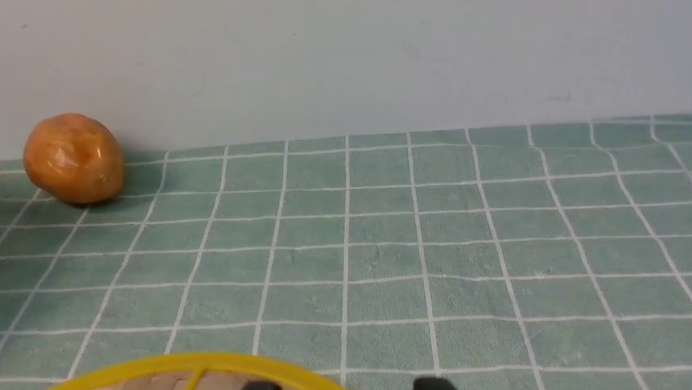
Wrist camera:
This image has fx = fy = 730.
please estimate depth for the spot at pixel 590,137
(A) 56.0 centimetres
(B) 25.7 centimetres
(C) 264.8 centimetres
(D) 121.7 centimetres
A
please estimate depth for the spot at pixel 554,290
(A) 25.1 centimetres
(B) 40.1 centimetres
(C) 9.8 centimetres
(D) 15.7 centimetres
B
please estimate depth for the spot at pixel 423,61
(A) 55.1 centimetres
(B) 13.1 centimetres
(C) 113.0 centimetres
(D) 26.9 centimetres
A
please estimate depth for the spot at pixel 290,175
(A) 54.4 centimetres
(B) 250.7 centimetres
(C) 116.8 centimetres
A
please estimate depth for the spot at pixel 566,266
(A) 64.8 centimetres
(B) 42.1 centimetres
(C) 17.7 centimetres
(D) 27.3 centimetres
B
